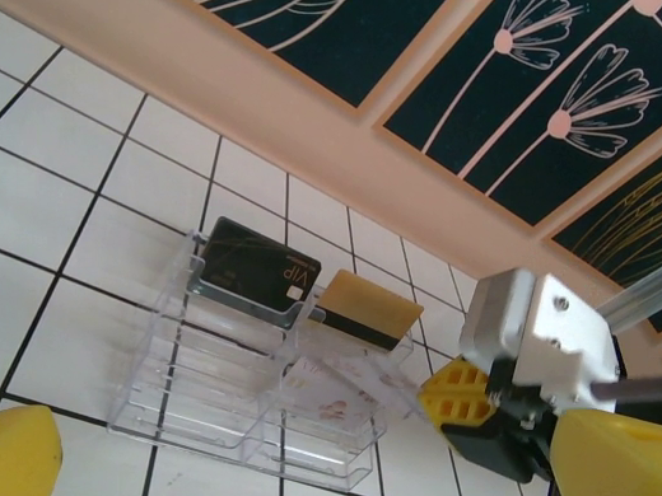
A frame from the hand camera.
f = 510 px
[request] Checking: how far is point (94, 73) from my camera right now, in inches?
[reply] Somewhere near 21.2 inches.
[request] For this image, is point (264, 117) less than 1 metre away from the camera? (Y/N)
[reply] Y
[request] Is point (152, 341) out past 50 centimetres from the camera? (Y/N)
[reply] N
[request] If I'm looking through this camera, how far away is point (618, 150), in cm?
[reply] I'd estimate 71.3 centimetres.
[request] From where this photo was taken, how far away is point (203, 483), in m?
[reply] 0.328 metres.
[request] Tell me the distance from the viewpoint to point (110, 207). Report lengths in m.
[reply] I'd estimate 0.429 metres.
